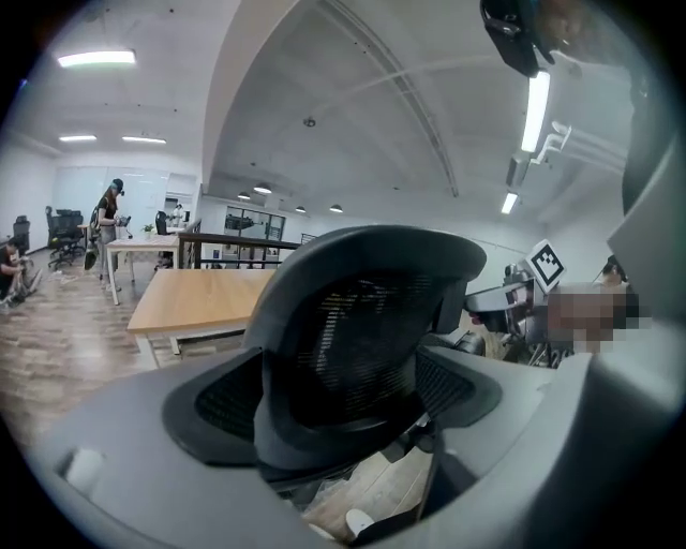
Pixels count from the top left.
Is the surface at <438, 149> nearer the camera than the light wooden worktop located at <197, 299>, or is it the reverse?

the light wooden worktop located at <197, 299>

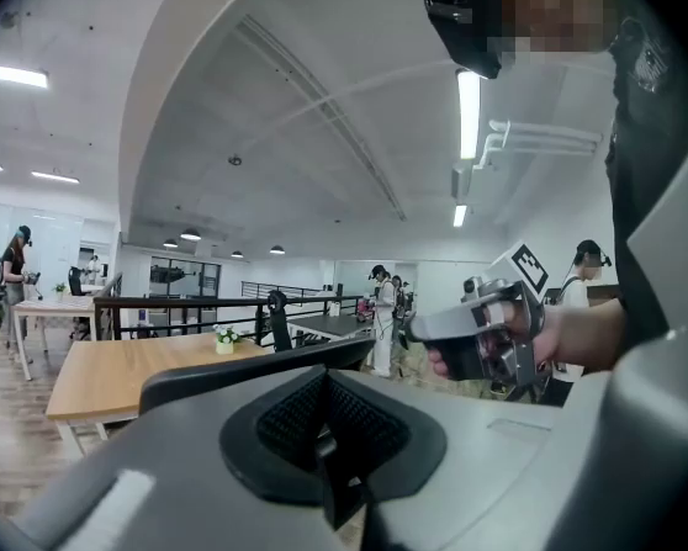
Is the surface at <226, 250> nearer the camera than the small flower pot located at <222, 340>, or is it the reverse?

the small flower pot located at <222, 340>

